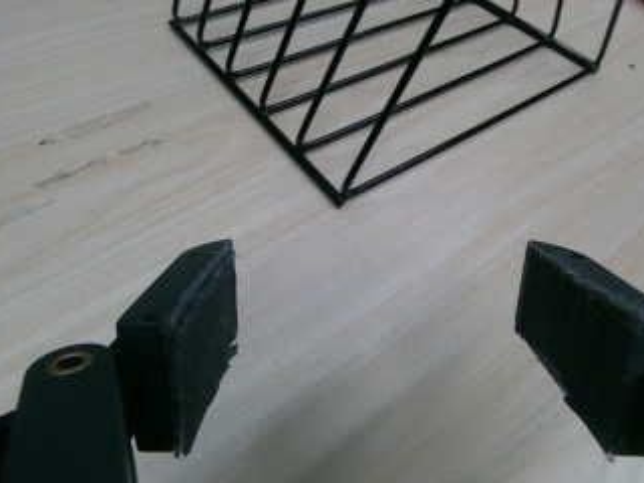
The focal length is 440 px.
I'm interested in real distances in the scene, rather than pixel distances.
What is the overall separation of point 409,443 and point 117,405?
0.097 meters

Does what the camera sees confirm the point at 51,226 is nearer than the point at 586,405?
No

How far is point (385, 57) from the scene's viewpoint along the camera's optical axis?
0.811 feet

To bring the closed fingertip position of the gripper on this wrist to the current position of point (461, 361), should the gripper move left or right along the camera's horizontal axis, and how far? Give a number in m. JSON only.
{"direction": "right", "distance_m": 0.032}

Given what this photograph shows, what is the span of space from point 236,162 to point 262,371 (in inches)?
3.74

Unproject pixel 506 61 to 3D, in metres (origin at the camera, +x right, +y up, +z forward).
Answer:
(0.108, 0.106, 0.251)

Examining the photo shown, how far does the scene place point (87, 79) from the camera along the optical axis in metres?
0.221

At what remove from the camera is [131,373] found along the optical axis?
6.9cm

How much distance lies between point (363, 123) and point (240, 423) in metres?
0.144

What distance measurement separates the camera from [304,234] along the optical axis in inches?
6.75

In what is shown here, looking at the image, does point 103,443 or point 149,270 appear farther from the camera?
point 149,270

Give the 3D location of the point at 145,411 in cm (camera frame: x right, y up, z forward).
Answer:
(-2.8, -2.7, 7.0)

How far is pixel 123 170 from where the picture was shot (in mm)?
187

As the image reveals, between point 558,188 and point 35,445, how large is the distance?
20.6 centimetres

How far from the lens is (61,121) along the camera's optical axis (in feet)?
0.664

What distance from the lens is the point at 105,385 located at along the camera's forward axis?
0.061 m

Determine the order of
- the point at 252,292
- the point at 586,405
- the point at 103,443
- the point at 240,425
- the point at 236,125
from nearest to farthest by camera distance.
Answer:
the point at 103,443 < the point at 586,405 < the point at 240,425 < the point at 252,292 < the point at 236,125

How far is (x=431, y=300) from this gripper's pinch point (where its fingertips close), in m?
0.054

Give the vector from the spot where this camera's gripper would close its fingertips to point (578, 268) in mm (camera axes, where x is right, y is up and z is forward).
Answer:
(34, 1, -30)

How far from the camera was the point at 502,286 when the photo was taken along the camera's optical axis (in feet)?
0.531

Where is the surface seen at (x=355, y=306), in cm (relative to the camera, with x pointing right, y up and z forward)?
(1.2, -2.3, 15.4)

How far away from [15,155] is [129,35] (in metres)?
0.101

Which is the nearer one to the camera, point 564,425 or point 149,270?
point 564,425

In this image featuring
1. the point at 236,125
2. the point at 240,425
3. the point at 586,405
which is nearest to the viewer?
the point at 586,405

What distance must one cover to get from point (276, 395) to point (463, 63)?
21.1 centimetres

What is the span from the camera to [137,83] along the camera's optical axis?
22.2 cm

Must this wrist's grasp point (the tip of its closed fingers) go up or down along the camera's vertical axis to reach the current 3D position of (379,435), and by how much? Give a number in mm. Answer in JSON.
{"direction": "down", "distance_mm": 52}
